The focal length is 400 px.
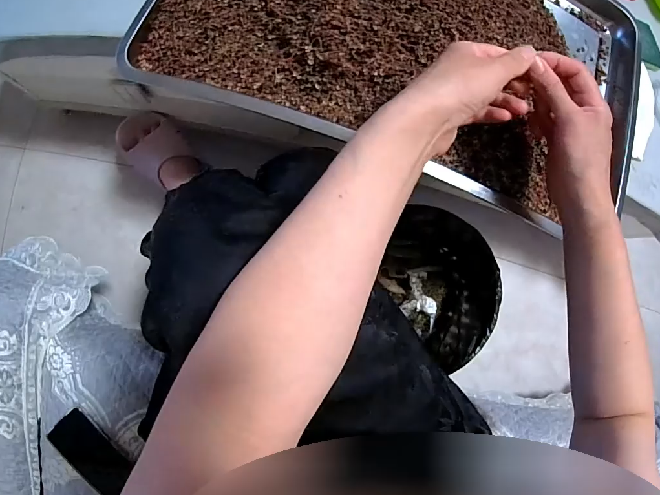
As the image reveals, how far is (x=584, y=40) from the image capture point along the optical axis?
1.373 ft

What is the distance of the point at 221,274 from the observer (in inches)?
9.88

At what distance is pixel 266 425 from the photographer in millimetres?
207

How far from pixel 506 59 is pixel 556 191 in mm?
124

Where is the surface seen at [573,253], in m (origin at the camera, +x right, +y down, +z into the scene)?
(0.213, 0.001, 0.304)

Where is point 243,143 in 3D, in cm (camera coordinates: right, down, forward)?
(-16.4, -19.7, 72.5)

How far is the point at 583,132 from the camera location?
0.265 m

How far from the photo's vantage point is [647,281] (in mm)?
945

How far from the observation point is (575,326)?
31.4 cm

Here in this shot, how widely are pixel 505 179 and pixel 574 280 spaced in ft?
0.429

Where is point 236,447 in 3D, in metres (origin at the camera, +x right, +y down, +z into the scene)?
(-0.054, 0.110, 0.198)

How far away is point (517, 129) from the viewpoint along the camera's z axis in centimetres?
38.0

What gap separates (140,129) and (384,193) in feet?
1.940

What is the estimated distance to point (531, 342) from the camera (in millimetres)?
877

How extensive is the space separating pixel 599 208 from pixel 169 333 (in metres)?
0.346

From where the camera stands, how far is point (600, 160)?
26.4 cm
